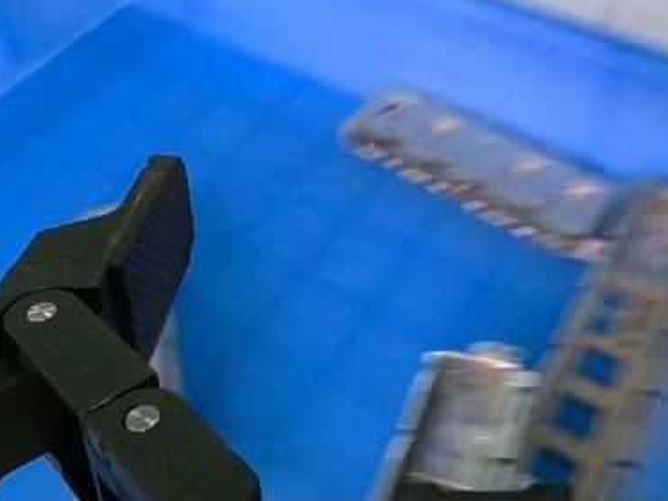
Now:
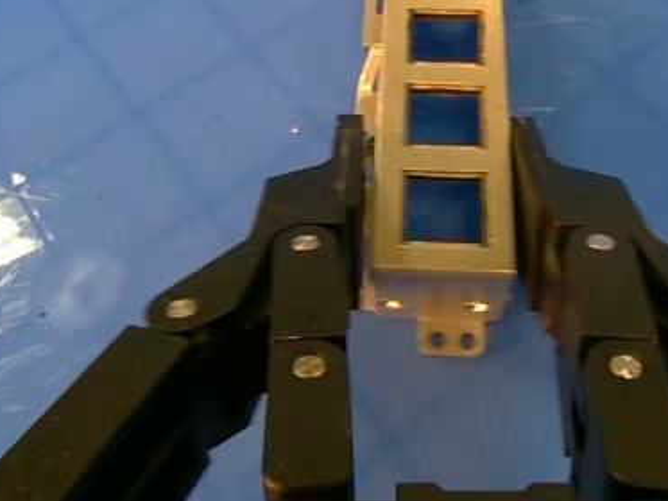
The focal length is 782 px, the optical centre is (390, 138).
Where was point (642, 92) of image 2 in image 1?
[274, 338]
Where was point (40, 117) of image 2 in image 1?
out of view
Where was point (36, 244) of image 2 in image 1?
out of view
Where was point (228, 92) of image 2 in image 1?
out of view
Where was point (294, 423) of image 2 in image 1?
on the gripper
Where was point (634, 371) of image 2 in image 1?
on the gripper
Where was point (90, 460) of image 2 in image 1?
on the gripper
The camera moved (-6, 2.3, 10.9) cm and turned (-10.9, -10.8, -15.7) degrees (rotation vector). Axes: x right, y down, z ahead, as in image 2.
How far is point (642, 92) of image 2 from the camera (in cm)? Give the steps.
Same point in image 1: (274, 338)
Lens distortion: small
Without the rotation = (274, 338) rotated by (10.9, 10.8, 15.7) degrees = (394, 167)
Disparity in x = 394 - 642 = -248 px
Pixels from centre = 394 - 390 = 4 px
Depth = (focal length * move right - pixels from centre * move ahead) / disparity = (782 * (-6) - 4 * 10.9) / (-248) = (-4692 - 43.6) / (-248) = -4735.6 / (-248) = 19.1 cm
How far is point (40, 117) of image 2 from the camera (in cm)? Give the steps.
Same point in image 1: out of view, so can't triangulate
Depth by eye: about 19.2 cm
